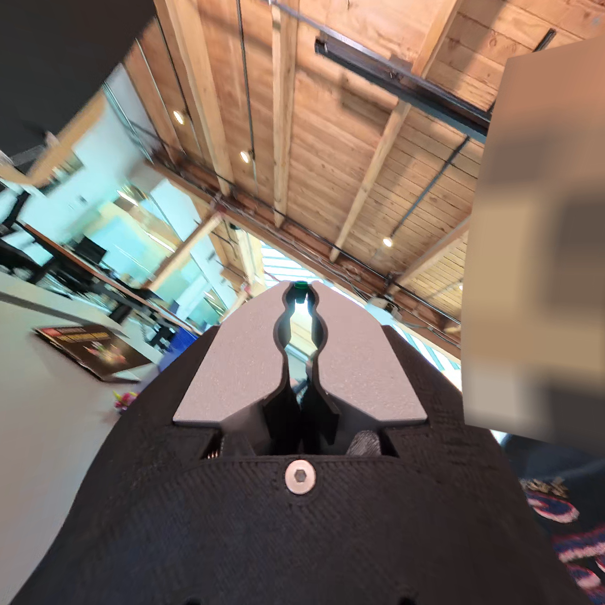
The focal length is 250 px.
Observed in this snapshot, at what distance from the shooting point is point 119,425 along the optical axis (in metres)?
0.062

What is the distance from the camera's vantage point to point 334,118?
2840 millimetres

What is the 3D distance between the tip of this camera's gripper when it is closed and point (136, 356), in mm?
392

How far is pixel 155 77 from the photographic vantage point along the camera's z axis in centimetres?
393.8

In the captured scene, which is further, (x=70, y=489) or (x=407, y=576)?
(x=70, y=489)

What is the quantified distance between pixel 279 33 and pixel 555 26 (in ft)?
6.471

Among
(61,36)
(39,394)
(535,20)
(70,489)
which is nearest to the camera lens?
(70,489)

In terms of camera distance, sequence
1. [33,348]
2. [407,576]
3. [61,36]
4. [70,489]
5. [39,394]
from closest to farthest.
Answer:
[407,576]
[70,489]
[39,394]
[33,348]
[61,36]

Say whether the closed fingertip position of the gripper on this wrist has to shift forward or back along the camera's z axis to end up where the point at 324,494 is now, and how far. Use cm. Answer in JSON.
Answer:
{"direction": "back", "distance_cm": 9.6}

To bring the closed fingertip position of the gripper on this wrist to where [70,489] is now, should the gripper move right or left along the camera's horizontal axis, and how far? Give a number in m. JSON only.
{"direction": "left", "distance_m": 0.142}

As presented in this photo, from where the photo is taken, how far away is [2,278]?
1.585 ft

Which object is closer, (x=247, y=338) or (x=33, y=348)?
(x=247, y=338)

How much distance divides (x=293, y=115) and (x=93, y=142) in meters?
3.659

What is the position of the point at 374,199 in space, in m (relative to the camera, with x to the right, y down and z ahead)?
(0.975, -1.395, 3.452)

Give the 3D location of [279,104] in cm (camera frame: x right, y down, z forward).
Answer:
(-24.8, -215.4, 275.6)

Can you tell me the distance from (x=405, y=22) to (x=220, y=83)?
8.139ft

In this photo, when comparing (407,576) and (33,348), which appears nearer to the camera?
(407,576)

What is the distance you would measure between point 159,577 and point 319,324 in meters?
0.074

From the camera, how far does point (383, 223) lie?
3689mm

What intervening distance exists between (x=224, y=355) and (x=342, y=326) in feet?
0.138

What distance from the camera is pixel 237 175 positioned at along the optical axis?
4.832m

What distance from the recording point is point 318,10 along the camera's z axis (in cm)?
214.9

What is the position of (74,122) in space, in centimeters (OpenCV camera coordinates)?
(-38.0, -29.9, 42.3)

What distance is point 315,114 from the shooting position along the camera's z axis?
2.925 meters

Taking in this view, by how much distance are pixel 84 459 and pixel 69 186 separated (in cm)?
605.5

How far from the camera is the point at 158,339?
4008mm

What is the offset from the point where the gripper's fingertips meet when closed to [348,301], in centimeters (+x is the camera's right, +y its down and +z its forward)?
(2.0, 0.9, -3.6)
